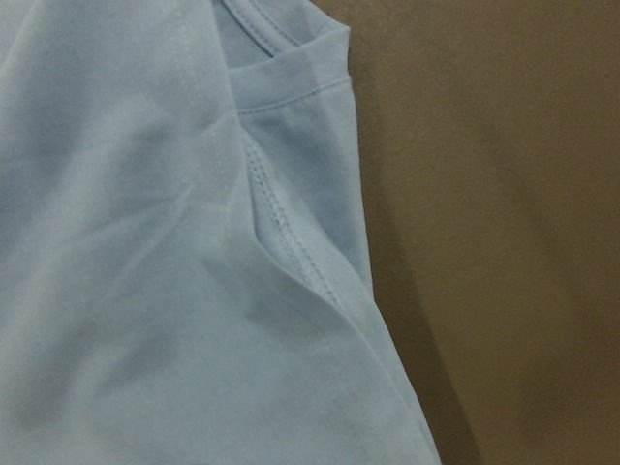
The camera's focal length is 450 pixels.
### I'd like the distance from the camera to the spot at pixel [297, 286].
The depth is 16.1 centimeters.

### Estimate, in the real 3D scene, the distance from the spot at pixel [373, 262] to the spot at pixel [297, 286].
About 3.0 centimeters apart.

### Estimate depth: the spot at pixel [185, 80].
I'd say 17.0 centimeters.

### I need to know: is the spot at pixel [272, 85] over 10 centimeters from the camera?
Yes.

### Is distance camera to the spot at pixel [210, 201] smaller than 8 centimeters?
No.

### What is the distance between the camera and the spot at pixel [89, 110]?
Close to 17.2 centimeters.

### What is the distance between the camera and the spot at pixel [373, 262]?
I'd say 16.8 centimeters.

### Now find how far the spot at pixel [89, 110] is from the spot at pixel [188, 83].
~4.0 centimeters

